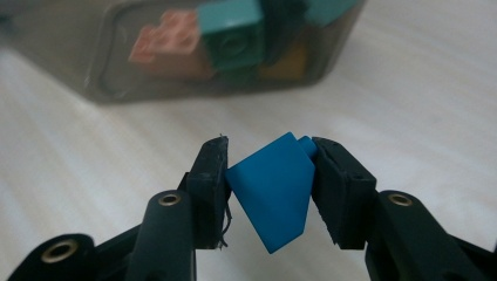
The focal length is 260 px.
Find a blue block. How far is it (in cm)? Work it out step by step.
Location: (272, 196)
Opposite edges: (246, 213), (313, 172)
Apparent size = sqrt((313 - 246)^2 + (213 - 172)^2) = 79 px
Real size ≈ 2.8 cm
Distance = focal length * real size / apparent size = 260 * 2.8 / 79 = 9.2 cm
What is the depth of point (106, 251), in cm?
6.3
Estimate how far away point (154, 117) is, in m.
0.187
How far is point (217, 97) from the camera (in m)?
0.190
